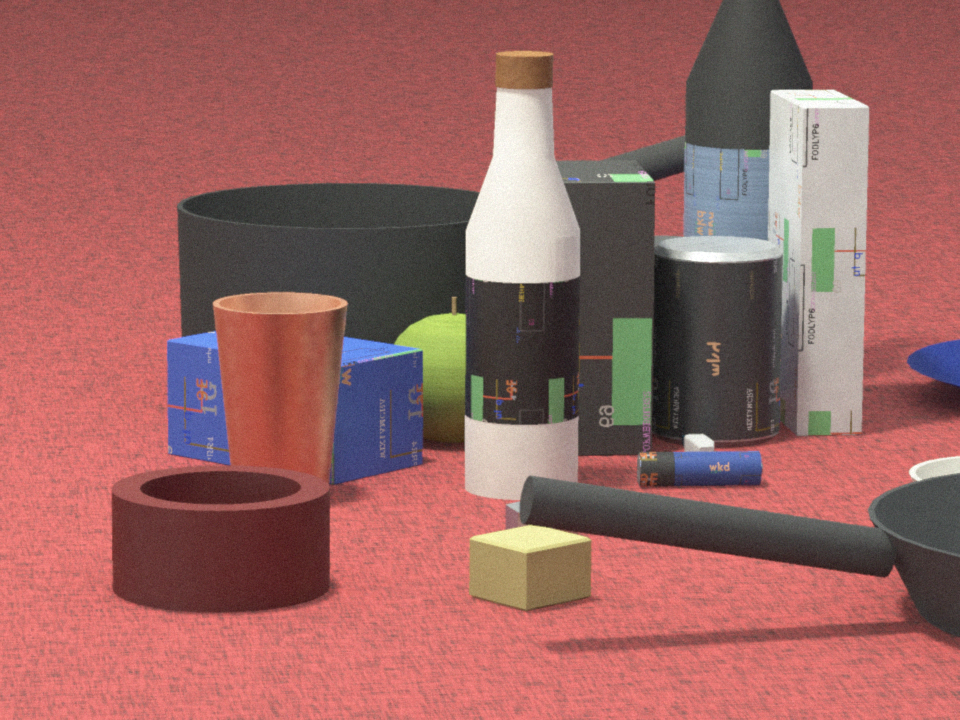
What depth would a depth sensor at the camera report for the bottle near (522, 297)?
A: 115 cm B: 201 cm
B
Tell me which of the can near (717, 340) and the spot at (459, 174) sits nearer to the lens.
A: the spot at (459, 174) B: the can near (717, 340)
B
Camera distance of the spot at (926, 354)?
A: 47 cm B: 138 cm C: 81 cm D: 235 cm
D
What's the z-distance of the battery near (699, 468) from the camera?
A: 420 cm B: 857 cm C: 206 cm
C
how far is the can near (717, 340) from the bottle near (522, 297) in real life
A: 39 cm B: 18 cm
B
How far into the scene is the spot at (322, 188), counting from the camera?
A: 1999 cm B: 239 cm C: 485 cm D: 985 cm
B
